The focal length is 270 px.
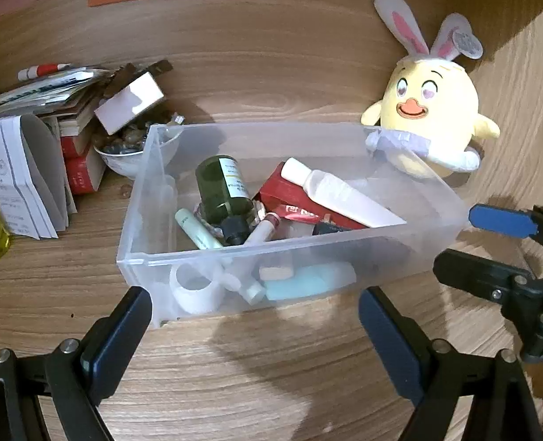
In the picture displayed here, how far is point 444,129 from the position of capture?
269 mm

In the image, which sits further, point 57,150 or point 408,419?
point 57,150

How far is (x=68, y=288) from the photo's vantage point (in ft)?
0.573

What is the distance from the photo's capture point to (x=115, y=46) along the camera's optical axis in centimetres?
23.4

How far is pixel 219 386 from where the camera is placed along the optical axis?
0.145m

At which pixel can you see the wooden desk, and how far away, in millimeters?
[255, 392], 144 millimeters

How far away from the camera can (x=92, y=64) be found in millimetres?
237

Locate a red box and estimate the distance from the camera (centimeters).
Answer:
(278, 194), 24.3 centimeters

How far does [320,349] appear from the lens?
0.560 ft

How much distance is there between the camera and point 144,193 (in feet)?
0.538

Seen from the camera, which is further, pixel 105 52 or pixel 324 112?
pixel 324 112

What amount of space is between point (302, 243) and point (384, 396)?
0.123m

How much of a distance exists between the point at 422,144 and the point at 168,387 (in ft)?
1.107

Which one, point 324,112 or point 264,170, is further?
point 324,112

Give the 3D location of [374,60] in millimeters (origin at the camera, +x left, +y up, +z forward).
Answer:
(-161, 242, 340)

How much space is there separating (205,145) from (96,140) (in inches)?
4.86

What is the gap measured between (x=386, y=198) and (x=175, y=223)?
0.233 m

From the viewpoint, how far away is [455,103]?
10.09 inches

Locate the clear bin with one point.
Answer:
(423, 229)

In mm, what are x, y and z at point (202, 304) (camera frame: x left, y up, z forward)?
(44, -54, 164)
